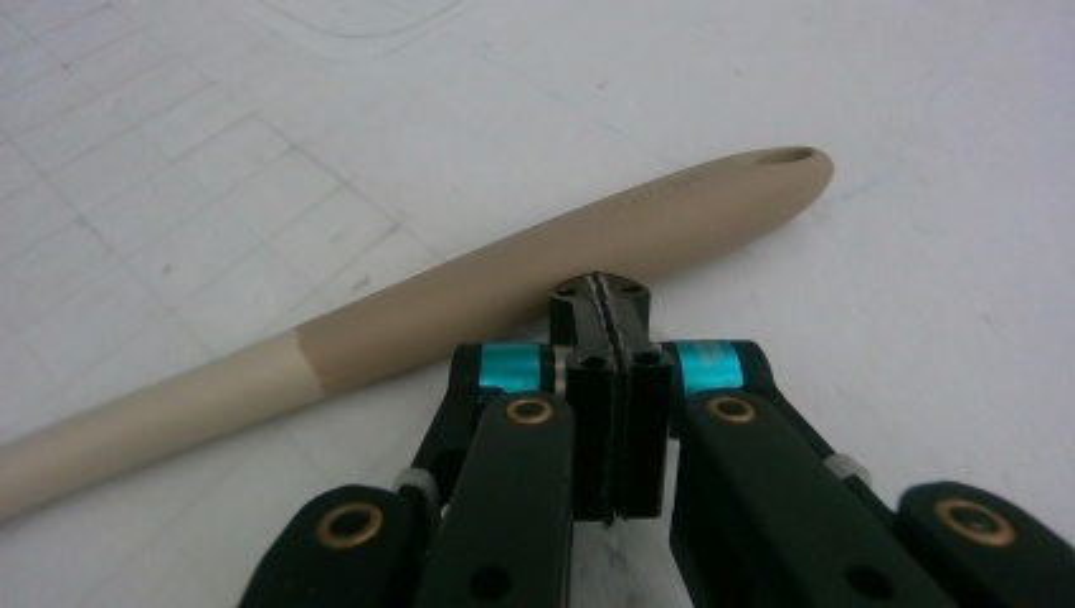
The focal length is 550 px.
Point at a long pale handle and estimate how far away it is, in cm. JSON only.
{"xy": [693, 214], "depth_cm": 9.3}
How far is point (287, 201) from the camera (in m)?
0.132
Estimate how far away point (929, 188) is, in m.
0.136
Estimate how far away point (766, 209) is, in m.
0.097
